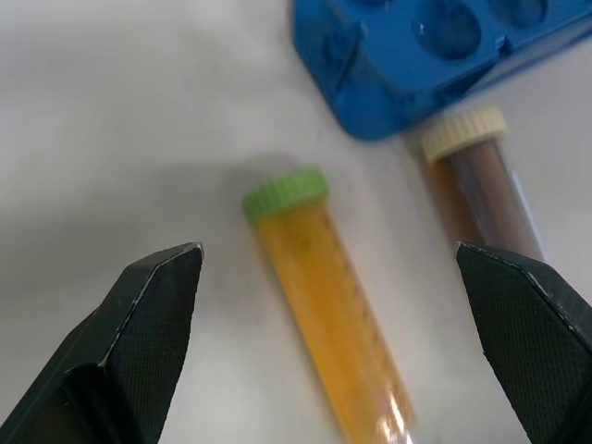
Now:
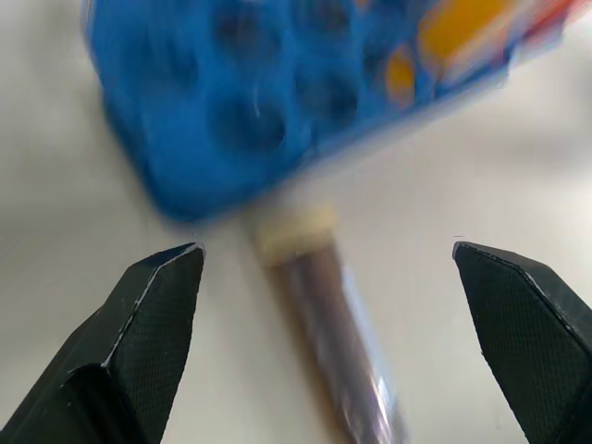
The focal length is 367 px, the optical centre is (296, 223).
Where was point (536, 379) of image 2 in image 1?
on the gripper
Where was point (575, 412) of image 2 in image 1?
on the gripper
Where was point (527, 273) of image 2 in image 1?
on the gripper
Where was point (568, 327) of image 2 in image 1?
on the gripper
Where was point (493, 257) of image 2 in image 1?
on the gripper
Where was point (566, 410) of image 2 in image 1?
on the gripper
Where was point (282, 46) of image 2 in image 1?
out of view
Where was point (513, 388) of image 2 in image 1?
on the gripper
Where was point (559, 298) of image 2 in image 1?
on the gripper
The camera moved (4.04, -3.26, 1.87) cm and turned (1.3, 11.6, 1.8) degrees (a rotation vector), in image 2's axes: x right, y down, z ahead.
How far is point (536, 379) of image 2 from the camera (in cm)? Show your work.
Same point in image 1: it moves with the camera, so can't triangulate
Estimated depth ≈ 6.8 cm
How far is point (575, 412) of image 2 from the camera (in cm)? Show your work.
Same point in image 1: it moves with the camera, so can't triangulate
Estimated depth ≈ 6.1 cm
